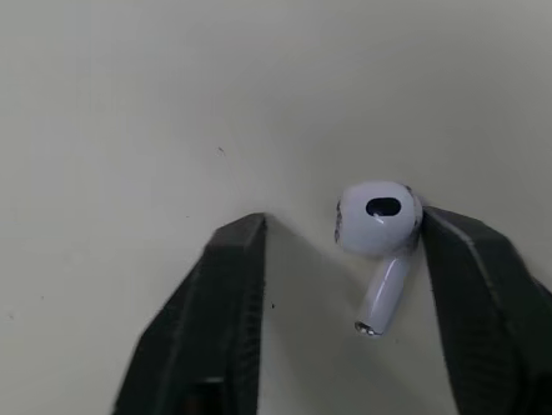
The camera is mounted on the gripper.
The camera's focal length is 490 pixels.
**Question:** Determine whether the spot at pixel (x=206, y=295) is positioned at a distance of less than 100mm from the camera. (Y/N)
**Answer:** Y

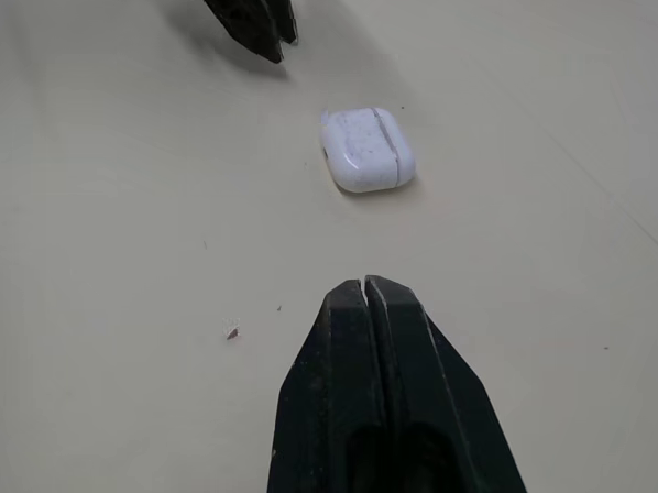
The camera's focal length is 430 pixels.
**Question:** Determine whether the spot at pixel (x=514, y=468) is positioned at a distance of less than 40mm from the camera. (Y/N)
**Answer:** N

